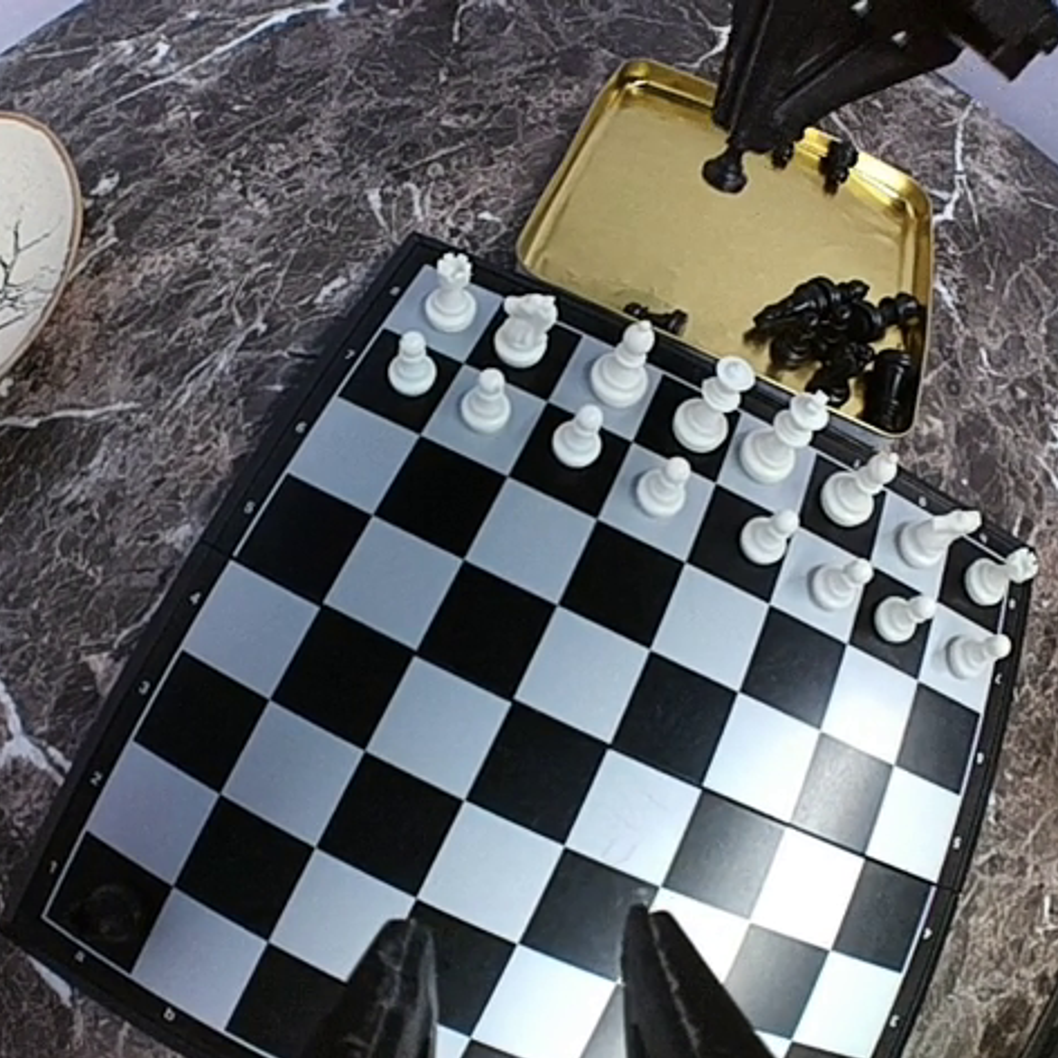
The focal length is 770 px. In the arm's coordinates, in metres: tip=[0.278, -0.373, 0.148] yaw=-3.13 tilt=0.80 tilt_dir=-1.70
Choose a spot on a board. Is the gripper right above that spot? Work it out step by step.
Board: at (478, 700)
Going straight down, the gripper lands at: (468, 885)
Gap right in the image ≈ 0.004 m
Gap up in the image ≈ 0.054 m
Image right, in the arm's axes = (cos(yaw), sin(yaw)) = (cos(-3.13), sin(-3.13)) = (-1.000, -0.012)
Image up, in the arm's axes = (-sin(yaw), cos(yaw)) = (0.012, -1.000)
Move = gap right * image right + gap up * image up = 0.004 * (-1.000, -0.012) + 0.054 * (0.012, -1.000) = (-0.003, -0.054) m
New position = tip + move = (0.278, -0.373) + (-0.003, -0.054) = (0.275, -0.427) m
Distance to move = sqrt((-0.003)^2 + (-0.054)^2) = 0.054 m
Lined up (within 0.02 m)? 0.054 >= 0.02, so no
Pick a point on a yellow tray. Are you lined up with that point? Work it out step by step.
Yellow tray: at (628, 225)
Going straight down, the gripper lands at: (468, 885)
Gap right in the image ≈ 0.067 m
Gap up in the image ≈ 0.254 m
Image right, in the arm's axes = (cos(yaw), sin(yaw)) = (cos(-3.13), sin(-3.13)) = (-1.000, -0.012)
Image up, in the arm's axes = (-sin(yaw), cos(yaw)) = (0.012, -1.000)
Move = gap right * image right + gap up * image up = 0.067 * (-1.000, -0.012) + 0.254 * (0.012, -1.000) = (-0.064, -0.255) m
New position = tip + move = (0.278, -0.373) + (-0.064, -0.255) = (0.214, -0.628) m
Distance to move = sqrt((-0.064)^2 + (-0.255)^2) = 0.263 m
Lined up (within 0.02 m)? 0.263 >= 0.02, so no
